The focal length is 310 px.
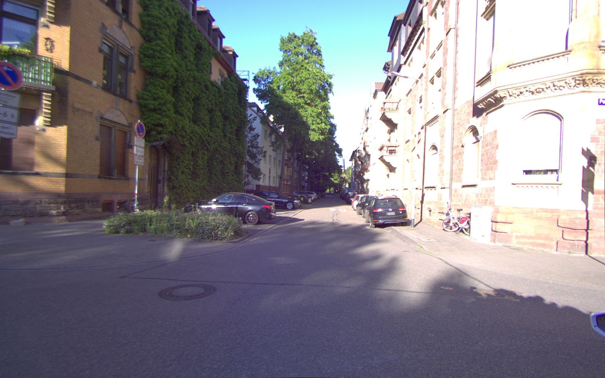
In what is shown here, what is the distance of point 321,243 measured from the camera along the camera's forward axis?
8689mm

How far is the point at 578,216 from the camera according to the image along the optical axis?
27.5 ft

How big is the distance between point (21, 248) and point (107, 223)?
9.69ft

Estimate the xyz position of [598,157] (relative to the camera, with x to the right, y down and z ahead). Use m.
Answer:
(8.01, -0.90, 8.47)

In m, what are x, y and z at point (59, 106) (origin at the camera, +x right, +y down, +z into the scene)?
(-8.61, -2.85, 10.90)

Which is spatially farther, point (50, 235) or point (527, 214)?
point (527, 214)

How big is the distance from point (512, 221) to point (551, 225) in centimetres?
94

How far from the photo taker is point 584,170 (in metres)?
8.47

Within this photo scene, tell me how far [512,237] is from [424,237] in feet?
8.17

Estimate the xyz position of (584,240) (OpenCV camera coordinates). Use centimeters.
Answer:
(758, 128, 843)

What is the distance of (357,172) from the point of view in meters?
57.2

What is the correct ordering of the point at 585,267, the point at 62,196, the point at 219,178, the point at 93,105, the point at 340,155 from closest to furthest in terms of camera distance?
the point at 585,267
the point at 62,196
the point at 93,105
the point at 219,178
the point at 340,155

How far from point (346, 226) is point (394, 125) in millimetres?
16261

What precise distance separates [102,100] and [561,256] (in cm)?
1646

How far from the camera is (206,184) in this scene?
917 inches

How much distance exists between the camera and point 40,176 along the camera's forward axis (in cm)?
1067

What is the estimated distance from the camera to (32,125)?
10.4 meters

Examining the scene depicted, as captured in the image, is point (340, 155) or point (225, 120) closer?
point (225, 120)

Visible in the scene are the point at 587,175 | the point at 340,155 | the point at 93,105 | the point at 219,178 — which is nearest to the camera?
the point at 587,175

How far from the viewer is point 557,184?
872cm

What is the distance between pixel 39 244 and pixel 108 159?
300 inches

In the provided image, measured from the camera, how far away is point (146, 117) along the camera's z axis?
1511cm

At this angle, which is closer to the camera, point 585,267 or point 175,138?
point 585,267
